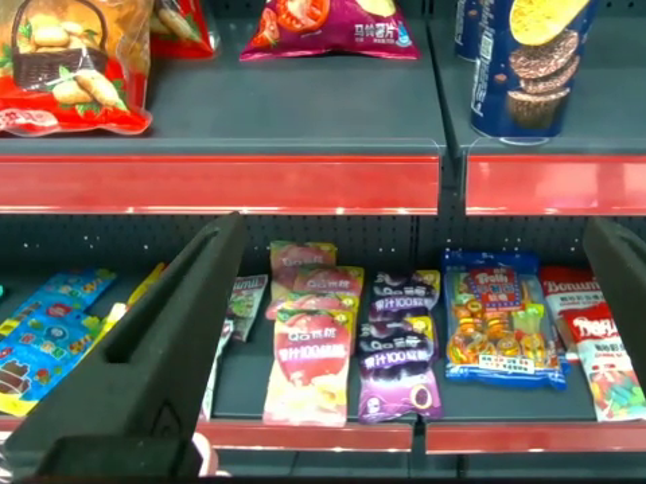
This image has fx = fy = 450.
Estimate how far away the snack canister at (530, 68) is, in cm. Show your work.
Real span ≈ 6.0 cm
Endpoints: (478, 62), (575, 74)
Span in the image = √((575 − 478)² + (74 − 62)²) = 98 px
Depth = focal length × real span / span in the image = 450 × 6.0 / 98 = 27.6 cm
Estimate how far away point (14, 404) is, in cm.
59.5
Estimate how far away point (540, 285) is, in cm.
70.1
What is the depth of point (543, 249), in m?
0.751
